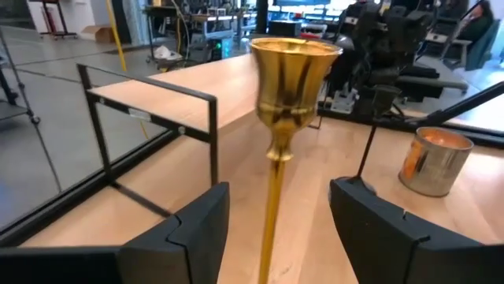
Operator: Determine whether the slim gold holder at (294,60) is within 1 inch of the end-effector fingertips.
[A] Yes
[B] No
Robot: B
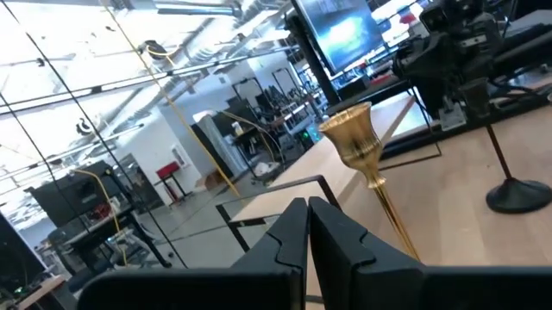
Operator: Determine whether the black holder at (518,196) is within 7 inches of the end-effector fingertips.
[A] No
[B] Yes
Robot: A
